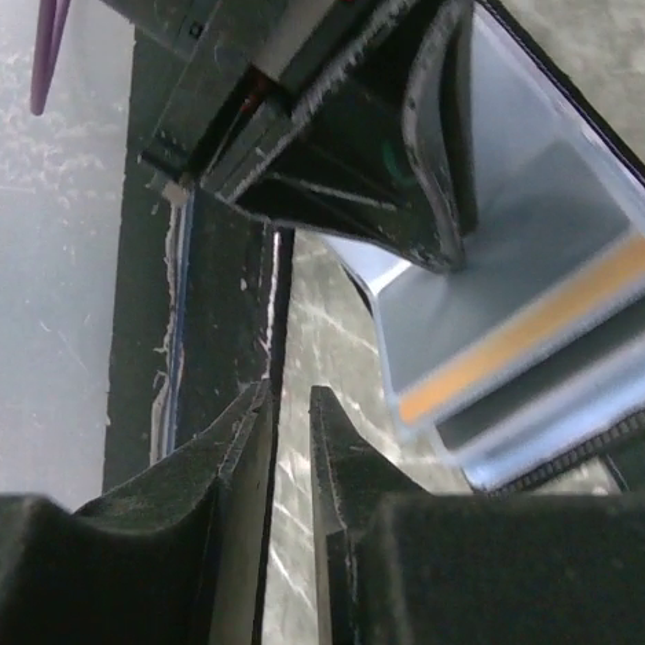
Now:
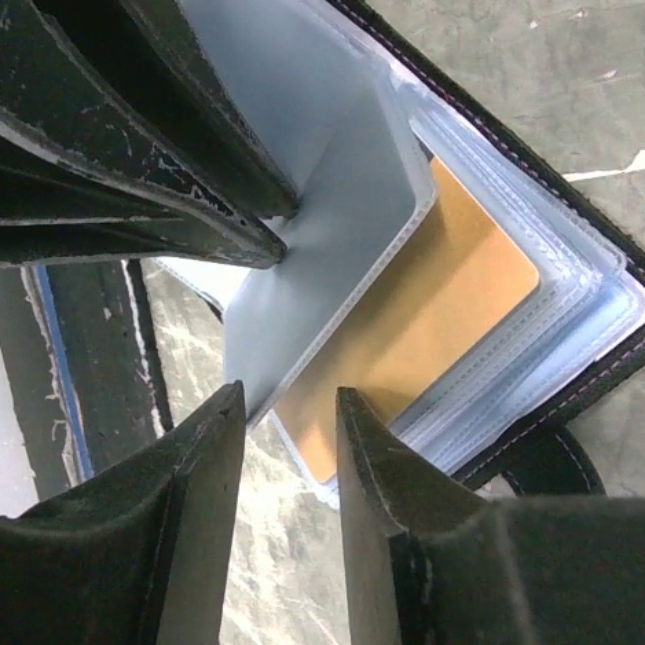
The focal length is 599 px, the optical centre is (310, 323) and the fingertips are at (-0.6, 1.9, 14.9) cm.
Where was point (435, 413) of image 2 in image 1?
[555, 397]
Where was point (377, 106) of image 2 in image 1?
[564, 157]
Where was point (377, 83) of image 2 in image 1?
[568, 139]
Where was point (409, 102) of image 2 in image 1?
[592, 158]
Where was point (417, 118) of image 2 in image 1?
[596, 171]
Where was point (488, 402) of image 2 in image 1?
[605, 394]
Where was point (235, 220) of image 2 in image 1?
[454, 226]
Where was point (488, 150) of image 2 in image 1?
out of view
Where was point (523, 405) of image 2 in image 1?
[639, 399]
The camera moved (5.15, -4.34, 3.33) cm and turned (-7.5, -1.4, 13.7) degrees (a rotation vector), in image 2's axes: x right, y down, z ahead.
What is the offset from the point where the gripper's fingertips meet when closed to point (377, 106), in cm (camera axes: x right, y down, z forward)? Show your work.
Same point in image 1: (564, 157)
Lens distortion: small
With the camera's turn undone = (564, 157) rotated by (7.5, 1.4, -13.7) degrees = (536, 5)
Disparity in x = 536 − 377 = 159 px
Pixels from centre = 536 − 310 = 226 px
Depth = (focal length × move right − pixels from centre × move ahead) ÷ disparity = (599 × 5.15 − 226 × 3.33) ÷ 159 = (3084.85 − 752.58) ÷ 159 = 2332.27 ÷ 159 = 14.7 cm
Right of the camera = (x − centre x) × depth ÷ focal length = (377 − 310) × 14.7 ÷ 599 = 1.6 cm
Down from the camera = (y − centre y) × depth ÷ focal length = (106 − 323) × 14.7 ÷ 599 = -5.3 cm
From the fingertips = (right, down, depth) − fingertips = (1.6, -5.3, 14.7) − (-0.6, 1.9, 14.9) = (2.2, -7.2, -0.2) cm
Would closing now pinch that exact spot? no
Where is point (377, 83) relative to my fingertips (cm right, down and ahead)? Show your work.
Same point in image 1: (568, 139)
Lens distortion: small
With the camera's turn undone = (568, 139) rotated by (7.5, 1.4, -13.7) degrees = (537, -16)
Disparity in x = 537 − 377 = 160 px
Pixels from centre = 537 − 310 = 227 px
Depth = (focal length × move right − pixels from centre × move ahead) ÷ disparity = (599 × 5.15 − 227 × 3.33) ÷ 160 = (3084.85 − 755.91) ÷ 160 = 2328.94 ÷ 160 = 14.6 cm
Right of the camera = (x − centre x) × depth ÷ focal length = (377 − 310) × 14.6 ÷ 599 = 1.6 cm
Down from the camera = (y − centre y) × depth ÷ focal length = (83 − 323) × 14.6 ÷ 599 = -5.8 cm
From the fingertips = (right, down, depth) − fingertips = (1.6, -5.8, 14.6) − (-0.6, 1.9, 14.9) = (2.2, -7.7, -0.3) cm
Would closing now pinch that exact spot? no
